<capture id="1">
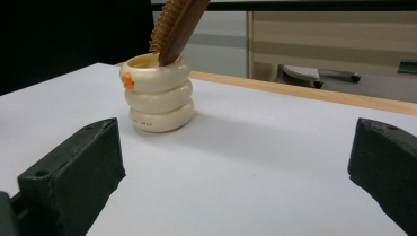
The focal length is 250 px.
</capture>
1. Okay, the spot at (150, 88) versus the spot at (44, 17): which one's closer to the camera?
the spot at (150, 88)
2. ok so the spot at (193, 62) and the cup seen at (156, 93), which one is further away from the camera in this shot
the spot at (193, 62)
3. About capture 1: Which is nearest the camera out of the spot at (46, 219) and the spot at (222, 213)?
the spot at (46, 219)
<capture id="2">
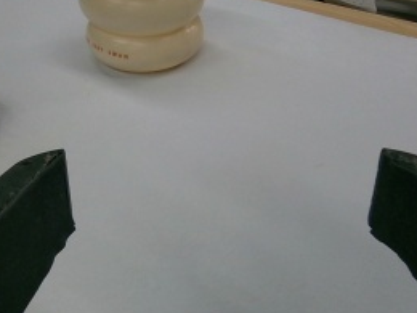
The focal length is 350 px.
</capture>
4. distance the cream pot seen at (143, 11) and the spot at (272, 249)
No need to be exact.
roughly 0.18 m
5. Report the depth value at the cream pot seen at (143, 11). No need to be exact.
roughly 0.24 m
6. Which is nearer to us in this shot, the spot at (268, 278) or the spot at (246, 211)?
the spot at (268, 278)
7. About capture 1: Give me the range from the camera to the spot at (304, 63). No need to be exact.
roughly 1.42 m
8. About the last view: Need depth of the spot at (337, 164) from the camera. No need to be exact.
roughly 0.22 m
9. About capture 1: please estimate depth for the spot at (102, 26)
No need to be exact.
roughly 1.54 m
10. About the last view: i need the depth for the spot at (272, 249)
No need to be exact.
roughly 0.17 m
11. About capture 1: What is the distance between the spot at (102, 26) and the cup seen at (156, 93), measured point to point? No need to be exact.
roughly 1.45 m
